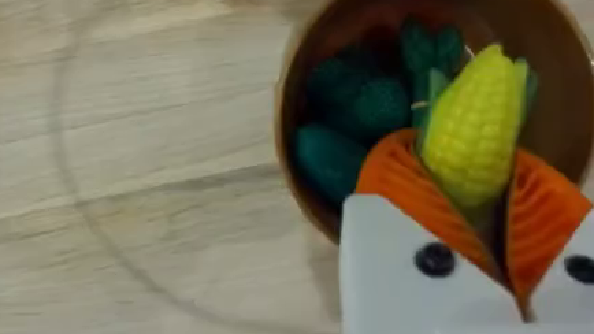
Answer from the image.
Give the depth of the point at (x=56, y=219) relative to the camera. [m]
Roughly 0.288 meters.
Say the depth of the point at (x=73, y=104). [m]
Roughly 0.281 meters.
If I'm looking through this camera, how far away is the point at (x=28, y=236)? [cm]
Roughly 28.9 centimeters.
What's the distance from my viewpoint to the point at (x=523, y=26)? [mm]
Roughly 236 millimeters.
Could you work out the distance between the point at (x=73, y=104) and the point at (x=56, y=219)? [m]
Roughly 0.065 meters.
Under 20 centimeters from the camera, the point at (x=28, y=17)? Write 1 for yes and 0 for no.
0
